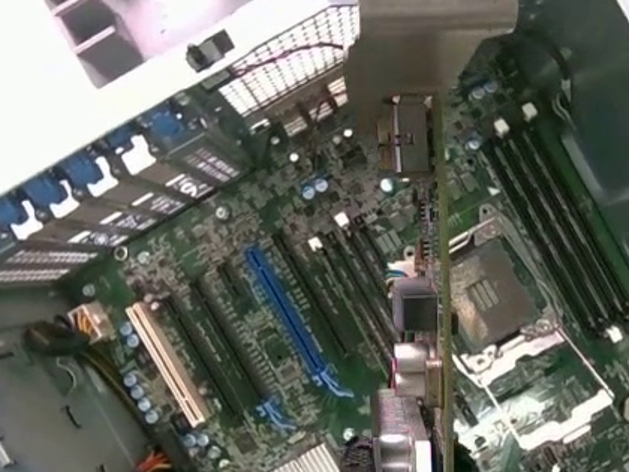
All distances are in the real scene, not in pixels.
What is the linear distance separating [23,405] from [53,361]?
0.05m

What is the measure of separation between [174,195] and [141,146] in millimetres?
73

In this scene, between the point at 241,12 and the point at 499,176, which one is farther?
the point at 499,176

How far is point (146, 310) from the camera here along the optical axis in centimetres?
38.2

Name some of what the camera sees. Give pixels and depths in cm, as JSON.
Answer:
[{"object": "gpu", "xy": [417, 9], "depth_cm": 9.9}]

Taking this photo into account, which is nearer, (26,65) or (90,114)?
(90,114)

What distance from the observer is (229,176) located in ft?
1.21

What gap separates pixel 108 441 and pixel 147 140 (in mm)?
183

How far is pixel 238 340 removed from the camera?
0.38 m

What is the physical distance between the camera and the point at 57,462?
302 mm

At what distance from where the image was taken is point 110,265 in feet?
1.30

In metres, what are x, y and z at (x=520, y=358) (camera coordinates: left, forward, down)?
(-0.130, 0.356, 0.077)

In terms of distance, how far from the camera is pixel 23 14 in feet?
1.42

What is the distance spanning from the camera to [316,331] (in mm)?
378

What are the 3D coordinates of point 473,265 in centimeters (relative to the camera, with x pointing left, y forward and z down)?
(-10.2, 36.9, 1.9)

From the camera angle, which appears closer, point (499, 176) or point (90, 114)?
point (90, 114)

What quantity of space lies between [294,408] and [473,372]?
0.12 meters

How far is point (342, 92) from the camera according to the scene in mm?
338
